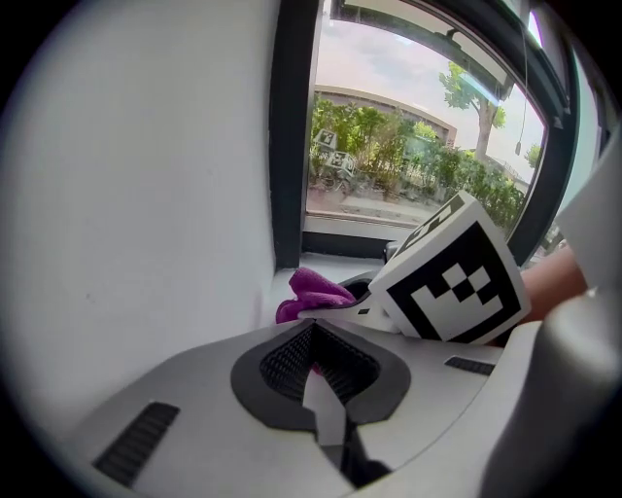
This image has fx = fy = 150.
Give a pixel on the cloth, and its distance along the optical axis in centimeters.

(314, 289), 16.1 cm

